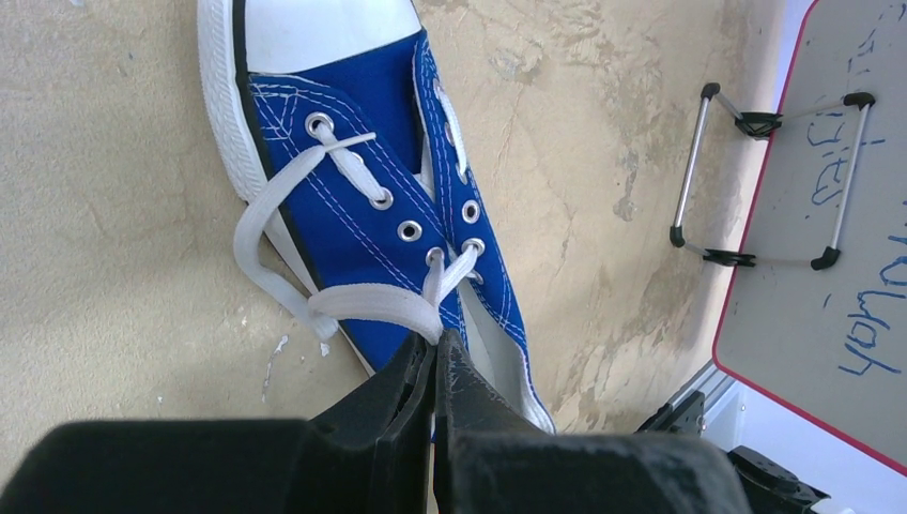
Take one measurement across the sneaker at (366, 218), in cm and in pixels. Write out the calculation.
True size ~ 9.8 cm
Opposite edges: (238, 261), (474, 183)
Apparent size = sqrt((474 - 238)**2 + (261 - 183)**2) = 249 px
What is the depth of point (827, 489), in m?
0.661
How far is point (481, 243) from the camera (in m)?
0.194
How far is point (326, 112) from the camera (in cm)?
15.6
